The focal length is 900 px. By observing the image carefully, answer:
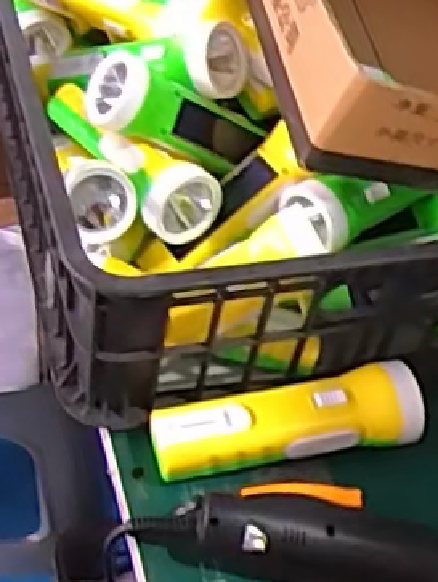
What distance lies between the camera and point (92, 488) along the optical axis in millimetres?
1032

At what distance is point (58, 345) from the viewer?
2.027 feet

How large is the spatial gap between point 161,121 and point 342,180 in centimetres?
13.1

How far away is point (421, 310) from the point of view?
61.0cm

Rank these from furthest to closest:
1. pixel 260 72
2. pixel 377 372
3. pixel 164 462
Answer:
pixel 260 72
pixel 377 372
pixel 164 462

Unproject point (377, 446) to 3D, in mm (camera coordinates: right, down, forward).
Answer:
(102, 100, 595)

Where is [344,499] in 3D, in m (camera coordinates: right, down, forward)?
(0.071, 0.120, 0.530)

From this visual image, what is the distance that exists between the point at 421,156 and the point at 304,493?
0.721ft

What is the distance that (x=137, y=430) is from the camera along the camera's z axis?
58.4 centimetres

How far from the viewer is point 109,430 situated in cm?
58.0

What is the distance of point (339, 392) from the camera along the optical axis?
0.58 meters

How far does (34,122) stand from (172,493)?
272 mm

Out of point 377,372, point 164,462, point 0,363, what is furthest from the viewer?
point 0,363

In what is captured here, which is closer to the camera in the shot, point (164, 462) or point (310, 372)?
point (164, 462)

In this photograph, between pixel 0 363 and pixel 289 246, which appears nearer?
pixel 289 246

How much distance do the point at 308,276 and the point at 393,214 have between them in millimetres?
155

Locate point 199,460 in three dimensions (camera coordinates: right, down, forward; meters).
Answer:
(-0.012, 0.103, 0.553)

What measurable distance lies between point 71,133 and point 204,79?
0.11 m

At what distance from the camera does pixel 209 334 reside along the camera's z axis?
1.846ft

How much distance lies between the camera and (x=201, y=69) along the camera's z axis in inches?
25.20

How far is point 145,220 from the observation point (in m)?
0.61

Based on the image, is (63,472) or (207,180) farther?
(63,472)

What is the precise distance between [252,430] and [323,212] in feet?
0.51
